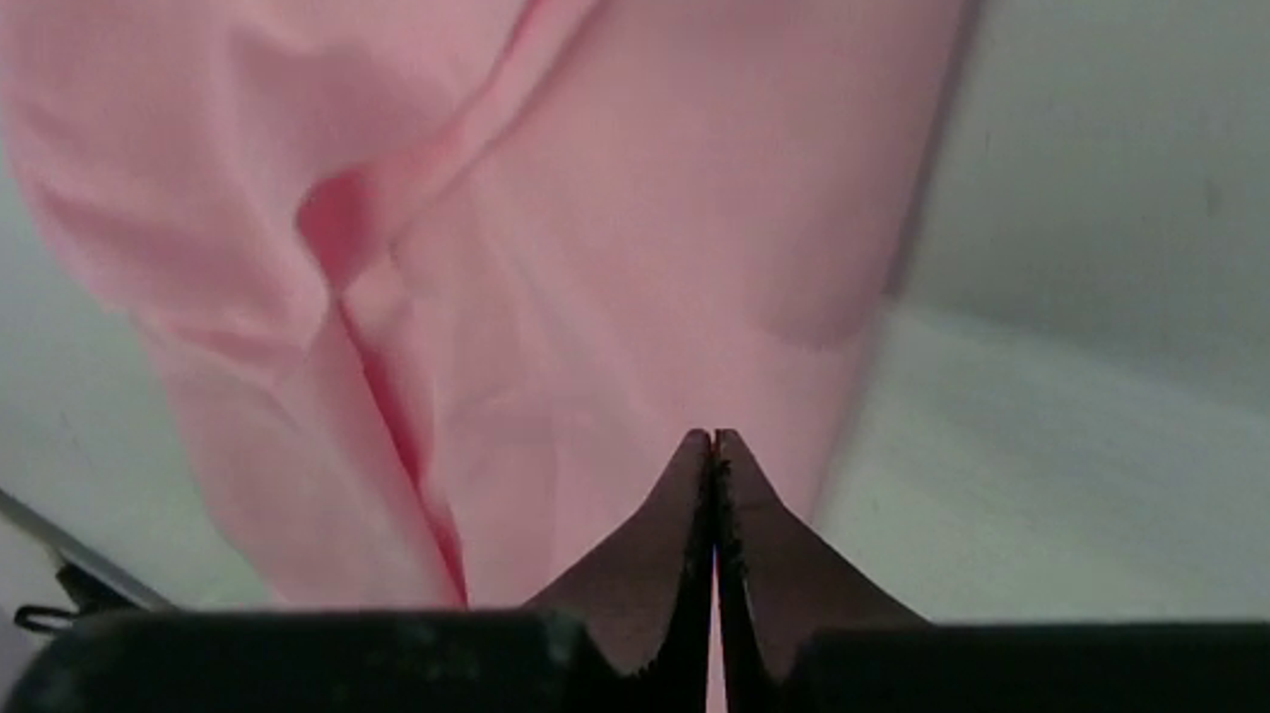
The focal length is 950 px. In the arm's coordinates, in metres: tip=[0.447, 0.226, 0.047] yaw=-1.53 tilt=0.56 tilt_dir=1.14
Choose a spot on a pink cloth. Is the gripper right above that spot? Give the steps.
Pink cloth: pixel (468, 71)
Where the gripper would land: (797, 325)
Gap right in the image ~ -0.060 m
Gap up in the image ~ 0.039 m
Image right, in the arm's axes = (cos(yaw), sin(yaw)) = (cos(-1.53), sin(-1.53)) = (0.041, -0.999)
Image up, in the arm's axes = (-sin(yaw), cos(yaw)) = (0.999, 0.041)
Move = gap right * image right + gap up * image up = -0.060 * (0.041, -0.999) + 0.039 * (0.999, 0.041) = (0.037, 0.062) m
Goal = tip + move = (0.447, 0.226) + (0.037, 0.062) = (0.484, 0.288) m
Distance to move = sqrt(0.037**2 + 0.062**2) = 0.072 m
Lined up (within 0.02 m)? 0.072 >= 0.02, so no
